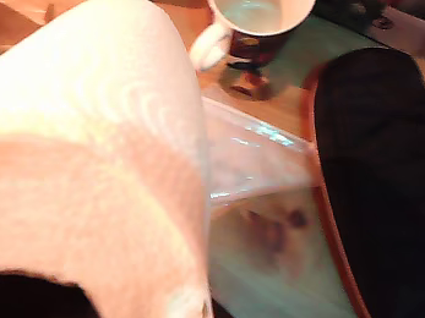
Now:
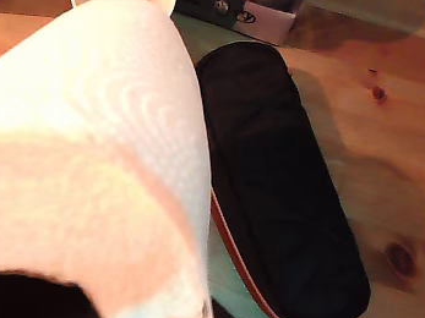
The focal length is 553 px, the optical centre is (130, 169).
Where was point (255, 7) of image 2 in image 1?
[395, 14]
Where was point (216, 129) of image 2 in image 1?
[338, 135]
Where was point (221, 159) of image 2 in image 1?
[340, 167]
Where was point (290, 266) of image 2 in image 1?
[404, 286]
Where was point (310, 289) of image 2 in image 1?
[423, 313]
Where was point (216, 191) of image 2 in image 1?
[331, 200]
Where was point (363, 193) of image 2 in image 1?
out of view
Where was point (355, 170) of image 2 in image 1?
out of view
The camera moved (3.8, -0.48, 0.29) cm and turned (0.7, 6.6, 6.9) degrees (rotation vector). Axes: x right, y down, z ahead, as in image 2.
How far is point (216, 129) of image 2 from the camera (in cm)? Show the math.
Same point in image 1: (338, 135)
Lens distortion: small
Without the rotation = (338, 135) rotated by (-0.7, -6.6, -6.9) degrees = (263, 123)
Shift in x = 263 - 216 = 47 px
Pixels from centre = 263 - 130 = 133 px
Depth = (focal length × move right - pixels from centre × move ahead) / shift = (553 × 3.8 - 133 × 0.29) / 47 = (2101.4 - 38.57) / 47 = 2062.83 / 47 = 43.9 cm
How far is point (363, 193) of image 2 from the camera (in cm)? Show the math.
Same point in image 1: out of view, so can't triangulate
Depth by eye ≈ 47.5 cm
